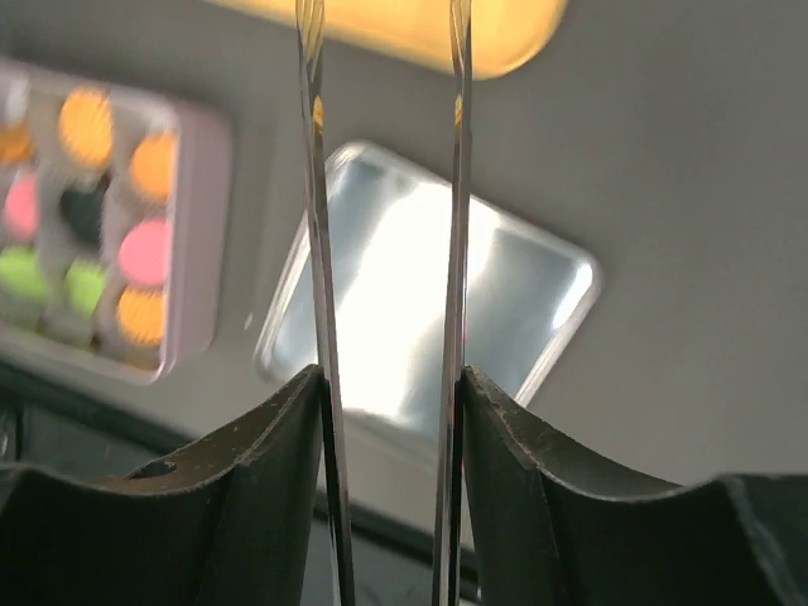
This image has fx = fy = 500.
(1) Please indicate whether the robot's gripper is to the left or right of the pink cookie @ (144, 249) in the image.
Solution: Right
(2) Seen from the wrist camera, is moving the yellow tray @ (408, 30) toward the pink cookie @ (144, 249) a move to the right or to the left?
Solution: Left
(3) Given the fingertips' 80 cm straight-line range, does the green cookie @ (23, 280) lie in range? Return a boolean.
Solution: True
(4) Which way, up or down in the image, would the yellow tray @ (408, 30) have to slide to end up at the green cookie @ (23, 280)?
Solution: Down
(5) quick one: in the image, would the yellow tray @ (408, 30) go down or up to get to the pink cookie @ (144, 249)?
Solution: Down
